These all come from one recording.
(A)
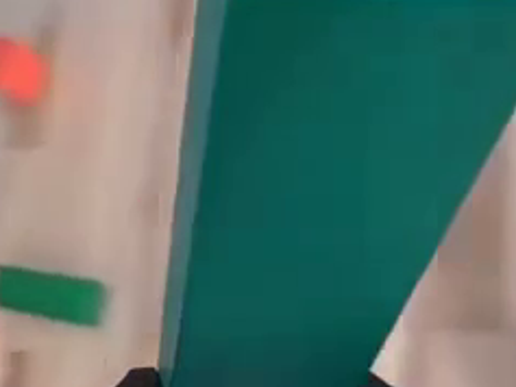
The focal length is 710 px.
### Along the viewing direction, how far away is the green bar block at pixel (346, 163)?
64 mm.

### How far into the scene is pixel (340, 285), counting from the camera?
76 mm.

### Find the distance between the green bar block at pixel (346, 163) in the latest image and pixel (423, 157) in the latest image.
7 mm.

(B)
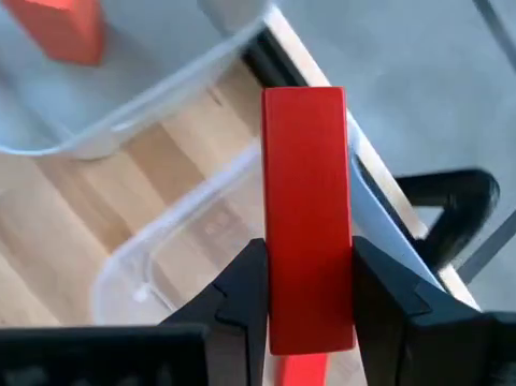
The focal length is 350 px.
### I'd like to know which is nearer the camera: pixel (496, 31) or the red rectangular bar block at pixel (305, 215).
The red rectangular bar block at pixel (305, 215).

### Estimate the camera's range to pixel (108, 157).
216 mm.

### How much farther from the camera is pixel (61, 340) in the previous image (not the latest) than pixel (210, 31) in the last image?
159 mm.

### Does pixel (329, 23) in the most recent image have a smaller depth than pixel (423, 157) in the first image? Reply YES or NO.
NO.

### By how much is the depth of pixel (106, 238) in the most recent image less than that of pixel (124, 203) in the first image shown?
189 mm.

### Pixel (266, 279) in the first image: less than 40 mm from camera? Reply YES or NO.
NO.

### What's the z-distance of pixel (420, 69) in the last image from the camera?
1264 mm.

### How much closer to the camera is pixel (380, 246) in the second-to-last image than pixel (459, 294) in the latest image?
192 mm.

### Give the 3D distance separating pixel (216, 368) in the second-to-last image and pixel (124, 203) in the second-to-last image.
325 mm.

